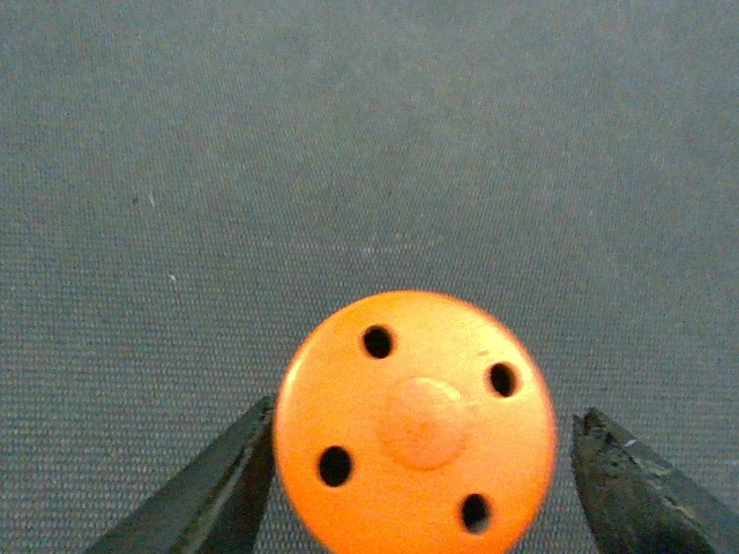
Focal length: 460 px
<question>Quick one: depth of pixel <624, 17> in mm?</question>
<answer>Roughly 250 mm</answer>
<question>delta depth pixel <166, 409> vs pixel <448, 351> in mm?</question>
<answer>Roughly 62 mm</answer>
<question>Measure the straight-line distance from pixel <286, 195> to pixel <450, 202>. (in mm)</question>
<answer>Roughly 63 mm</answer>
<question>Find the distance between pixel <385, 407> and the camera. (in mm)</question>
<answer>Roughly 76 mm</answer>
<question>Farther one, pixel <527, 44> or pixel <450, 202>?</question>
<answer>Pixel <527, 44></answer>
